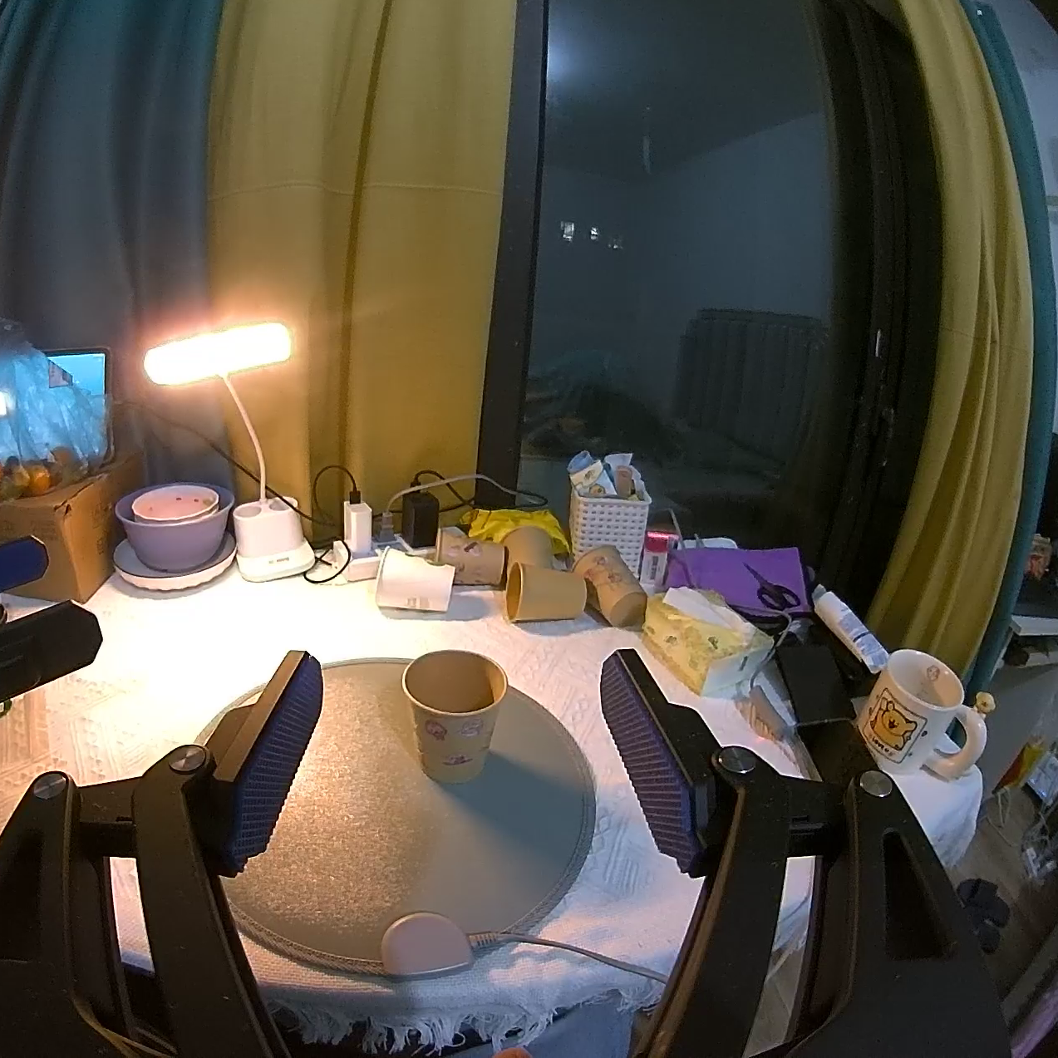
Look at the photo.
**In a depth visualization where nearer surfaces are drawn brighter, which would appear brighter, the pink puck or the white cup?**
the pink puck

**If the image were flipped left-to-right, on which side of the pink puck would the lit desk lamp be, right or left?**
right

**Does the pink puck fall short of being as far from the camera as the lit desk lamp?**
yes

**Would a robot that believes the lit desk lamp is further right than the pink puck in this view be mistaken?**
yes

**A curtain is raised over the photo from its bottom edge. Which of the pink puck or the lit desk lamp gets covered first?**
the pink puck

